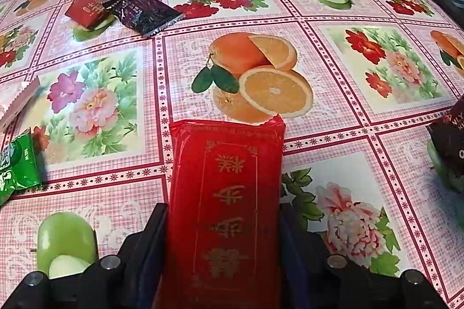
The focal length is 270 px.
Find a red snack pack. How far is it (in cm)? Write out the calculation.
Location: (226, 218)
Edges: (167, 222), (278, 222)
Apparent span = 278 - 167 = 111 px
Physical span ≈ 4.5 cm
Distance from the camera = focal length × physical span / apparent span = 270 × 4.5 / 111 = 10.9 cm
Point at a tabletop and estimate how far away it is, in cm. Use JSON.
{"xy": [357, 21], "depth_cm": 22.0}
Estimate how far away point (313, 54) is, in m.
0.19
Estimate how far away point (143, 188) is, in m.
0.14
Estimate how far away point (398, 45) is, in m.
0.20
